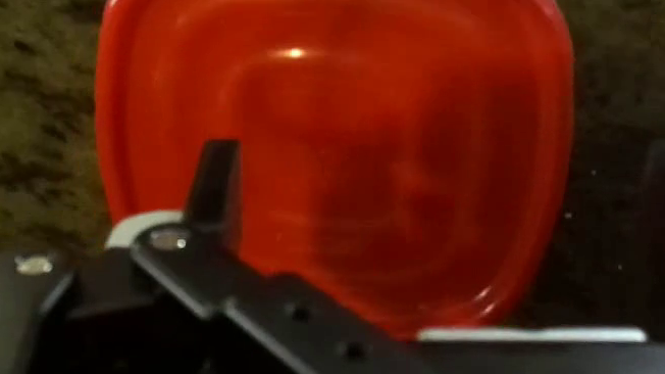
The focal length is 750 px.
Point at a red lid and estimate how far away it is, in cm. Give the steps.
Location: (353, 45)
Endpoints: (96, 77), (567, 162)
Size in pixels = sqrt((567 - 96)^2 + (162 - 77)^2) = 479 px
Actual size: about 15.0 cm
Distance from the camera = focal length * actual size / size in pixels = 750 * 15.0 / 479 = 23.5 cm
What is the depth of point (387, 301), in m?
0.258
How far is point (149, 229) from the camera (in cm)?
11.7
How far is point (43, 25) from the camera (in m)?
0.342
